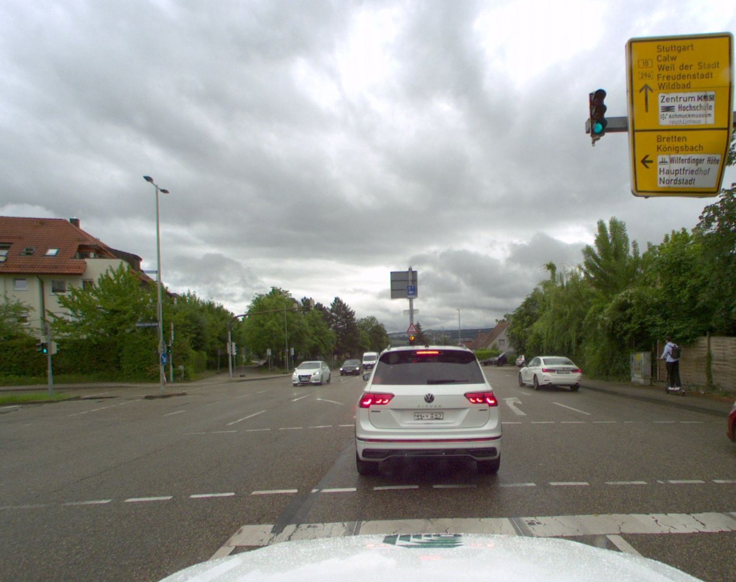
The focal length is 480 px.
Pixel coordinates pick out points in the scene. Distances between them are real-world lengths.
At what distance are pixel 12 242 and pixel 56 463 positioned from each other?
44924 millimetres

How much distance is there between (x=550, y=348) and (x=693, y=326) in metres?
22.9

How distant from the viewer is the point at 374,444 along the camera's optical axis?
5.32 metres

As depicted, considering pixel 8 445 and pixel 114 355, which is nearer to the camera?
pixel 8 445

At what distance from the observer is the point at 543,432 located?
8751 millimetres

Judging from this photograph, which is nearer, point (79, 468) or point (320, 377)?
point (79, 468)

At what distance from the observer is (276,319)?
6067cm

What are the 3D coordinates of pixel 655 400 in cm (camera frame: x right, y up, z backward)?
(935, -350, -1442)

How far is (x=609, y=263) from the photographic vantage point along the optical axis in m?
22.4

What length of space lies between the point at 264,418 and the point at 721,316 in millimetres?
13731

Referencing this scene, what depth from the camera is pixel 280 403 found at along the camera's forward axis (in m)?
17.0

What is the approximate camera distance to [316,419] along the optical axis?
11.6 metres

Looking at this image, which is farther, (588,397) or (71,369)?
(71,369)

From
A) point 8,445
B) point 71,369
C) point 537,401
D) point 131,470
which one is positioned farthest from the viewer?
point 71,369

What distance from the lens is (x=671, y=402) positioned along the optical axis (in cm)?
1355

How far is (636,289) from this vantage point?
19046 mm

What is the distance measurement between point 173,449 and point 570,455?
6.88m

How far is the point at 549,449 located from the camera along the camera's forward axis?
23.5 feet

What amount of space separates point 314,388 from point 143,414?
10.00 metres

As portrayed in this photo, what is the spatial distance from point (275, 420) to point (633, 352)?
15.9 m

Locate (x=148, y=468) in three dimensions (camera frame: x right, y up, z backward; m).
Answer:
(-3.22, -2.63, -7.27)

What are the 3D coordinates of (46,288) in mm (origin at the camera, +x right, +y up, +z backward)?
(-26128, -162, -42950)

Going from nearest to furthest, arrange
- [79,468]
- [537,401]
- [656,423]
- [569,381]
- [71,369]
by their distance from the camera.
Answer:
1. [79,468]
2. [656,423]
3. [537,401]
4. [569,381]
5. [71,369]
